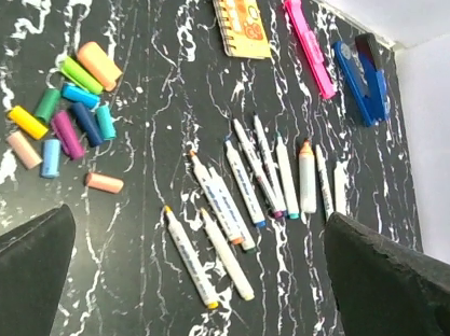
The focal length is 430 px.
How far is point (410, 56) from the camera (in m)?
0.894
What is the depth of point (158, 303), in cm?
38.6
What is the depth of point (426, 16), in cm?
80.2
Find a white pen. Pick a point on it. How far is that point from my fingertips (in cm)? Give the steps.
Where the fingertips would meet: at (196, 220), depth ≈ 14.9 cm
White pen: at (213, 231), depth ≈ 43.7 cm
Forward = object depth - fingertip depth = 43.7 - 14.9 = 28.8 cm
Right of the fingertips ≈ 1.4 cm
Down from the fingertips ≈ 4.7 cm
Distance = sqrt(forward^2 + right^2 + down^2) = sqrt(28.8^2 + 1.4^2 + 4.7^2) = 29.2 cm
